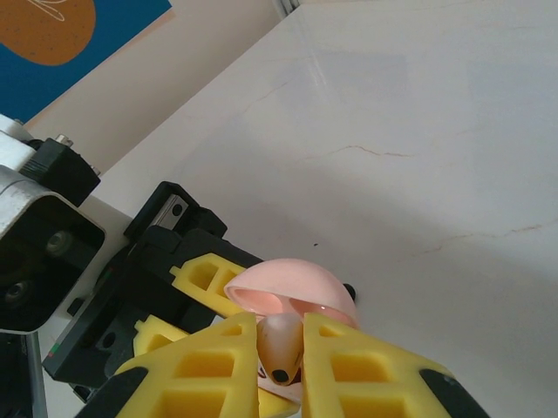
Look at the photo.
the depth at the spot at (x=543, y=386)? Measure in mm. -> About 188 millimeters
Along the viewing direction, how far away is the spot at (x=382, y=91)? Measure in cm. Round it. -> About 41 centimeters
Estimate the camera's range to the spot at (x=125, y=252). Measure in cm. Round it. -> About 16 centimeters
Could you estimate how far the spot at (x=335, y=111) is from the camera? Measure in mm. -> About 430 millimeters
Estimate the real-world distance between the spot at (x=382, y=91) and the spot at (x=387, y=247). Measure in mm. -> About 221 millimeters
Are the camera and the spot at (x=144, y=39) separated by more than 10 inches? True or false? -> True
